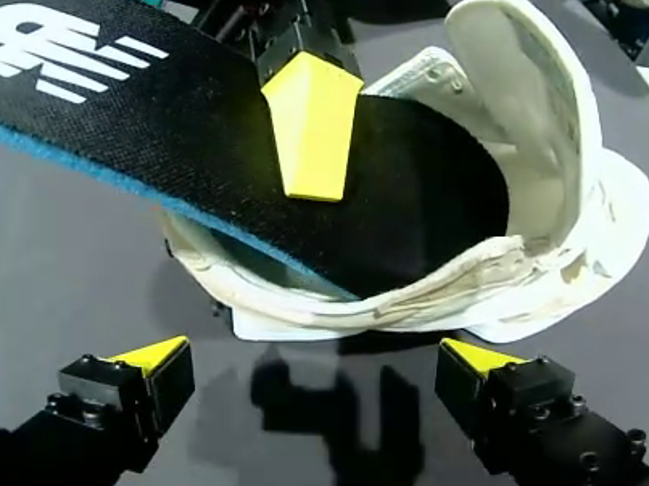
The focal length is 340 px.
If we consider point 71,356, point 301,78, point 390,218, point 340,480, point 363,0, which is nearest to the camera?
point 301,78

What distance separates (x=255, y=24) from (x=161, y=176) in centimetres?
8.1

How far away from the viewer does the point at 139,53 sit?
0.216ft

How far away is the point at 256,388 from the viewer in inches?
7.41

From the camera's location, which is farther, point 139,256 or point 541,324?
point 139,256

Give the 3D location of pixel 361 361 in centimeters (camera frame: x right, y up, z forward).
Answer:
(2.1, -6.9, 18.8)

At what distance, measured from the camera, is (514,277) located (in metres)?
0.112

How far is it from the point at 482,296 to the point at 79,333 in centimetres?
27.0

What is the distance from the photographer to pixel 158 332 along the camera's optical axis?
204 millimetres

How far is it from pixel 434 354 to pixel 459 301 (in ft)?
0.262

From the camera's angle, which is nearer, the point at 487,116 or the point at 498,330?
the point at 487,116

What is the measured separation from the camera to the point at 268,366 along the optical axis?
7.57 inches

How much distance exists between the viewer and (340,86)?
0.091 metres

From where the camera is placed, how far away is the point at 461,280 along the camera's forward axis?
10.8cm

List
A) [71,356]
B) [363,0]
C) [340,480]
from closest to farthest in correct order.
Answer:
[340,480], [71,356], [363,0]

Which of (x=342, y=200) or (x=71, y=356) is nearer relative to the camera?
(x=342, y=200)

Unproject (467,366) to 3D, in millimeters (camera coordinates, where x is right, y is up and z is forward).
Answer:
(39, -34, 84)

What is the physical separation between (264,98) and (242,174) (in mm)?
27

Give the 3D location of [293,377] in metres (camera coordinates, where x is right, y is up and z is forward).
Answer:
(-0.018, -0.079, 0.189)

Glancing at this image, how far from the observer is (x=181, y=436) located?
0.179m

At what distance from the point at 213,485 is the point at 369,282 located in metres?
0.175

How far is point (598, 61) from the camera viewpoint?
0.823 feet

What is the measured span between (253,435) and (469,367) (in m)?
0.149
